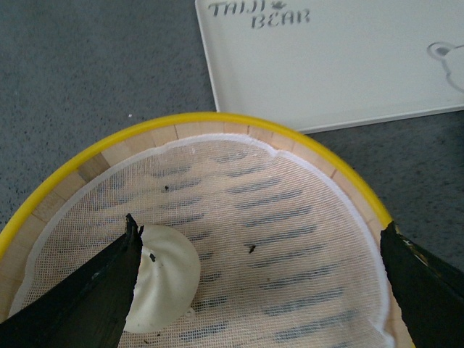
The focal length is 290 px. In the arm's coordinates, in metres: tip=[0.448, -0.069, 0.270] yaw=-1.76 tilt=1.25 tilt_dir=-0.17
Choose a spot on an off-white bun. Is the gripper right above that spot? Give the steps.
Off-white bun: pixel (167, 286)
Going straight down, the gripper lands at: (251, 315)
Gap right in the image ≈ -0.044 m
Gap up in the image ≈ 0.005 m
Image right, in the arm's axes = (cos(yaw), sin(yaw)) = (cos(-1.76), sin(-1.76)) = (-0.188, -0.982)
Image up, in the arm's axes = (-sin(yaw), cos(yaw)) = (0.982, -0.188)
Move = gap right × image right + gap up × image up = -0.044 × (-0.188, -0.982) + 0.005 × (0.982, -0.188) = (0.013, 0.042) m
Goal = tip + move = (0.448, -0.069) + (0.013, 0.042) = (0.461, -0.027) m
Length of the move = √(0.013² + 0.042²) = 0.044 m
Lined up (within 0.02 m)? 0.044 ≥ 0.02, so no
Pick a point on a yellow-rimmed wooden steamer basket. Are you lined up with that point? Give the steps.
Yellow-rimmed wooden steamer basket: pixel (274, 213)
Going straight down, the gripper lands at: (251, 315)
Gap right in the image ≈ 0.018 m
Gap up in the image ≈ 0.065 m
Image right, in the arm's axes = (cos(yaw), sin(yaw)) = (cos(-1.76), sin(-1.76)) = (-0.188, -0.982)
Image up, in the arm's axes = (-sin(yaw), cos(yaw)) = (0.982, -0.188)
Move = gap right × image right + gap up × image up = 0.018 × (-0.188, -0.982) + 0.065 × (0.982, -0.188) = (0.060, -0.030) m
Goal = tip + move = (0.448, -0.069) + (0.060, -0.030) = (0.508, -0.099) m
Length of the move = √(0.060² + (-0.030)²) = 0.067 m
Lined up (within 0.02 m)? 0.067 ≥ 0.02, so no
